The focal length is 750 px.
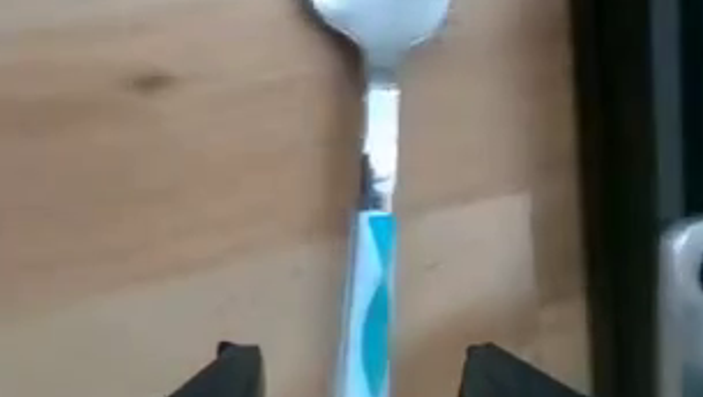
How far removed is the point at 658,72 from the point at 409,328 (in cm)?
6.9

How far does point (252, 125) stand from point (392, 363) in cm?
5.5

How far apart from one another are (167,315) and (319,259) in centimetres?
3.0

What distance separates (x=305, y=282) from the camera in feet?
0.458

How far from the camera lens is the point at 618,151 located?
0.512 ft

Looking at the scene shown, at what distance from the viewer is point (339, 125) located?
13.9 cm

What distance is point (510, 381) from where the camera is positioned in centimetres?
8.9

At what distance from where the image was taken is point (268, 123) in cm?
13.3

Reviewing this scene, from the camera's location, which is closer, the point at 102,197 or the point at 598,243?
the point at 102,197

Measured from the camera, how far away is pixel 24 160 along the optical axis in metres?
0.117

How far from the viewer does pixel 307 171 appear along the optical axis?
13.7cm

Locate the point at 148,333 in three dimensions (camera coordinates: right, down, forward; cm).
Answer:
(-3.6, 2.4, 12.9)

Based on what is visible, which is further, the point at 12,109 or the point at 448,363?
the point at 448,363

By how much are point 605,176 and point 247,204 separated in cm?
7.6

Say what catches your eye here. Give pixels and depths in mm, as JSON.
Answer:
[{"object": "fork", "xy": [360, 305], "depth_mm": 142}]

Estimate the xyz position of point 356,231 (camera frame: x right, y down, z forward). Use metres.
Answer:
(0.001, 0.006, 0.141)

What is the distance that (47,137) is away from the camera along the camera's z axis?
11.8 cm
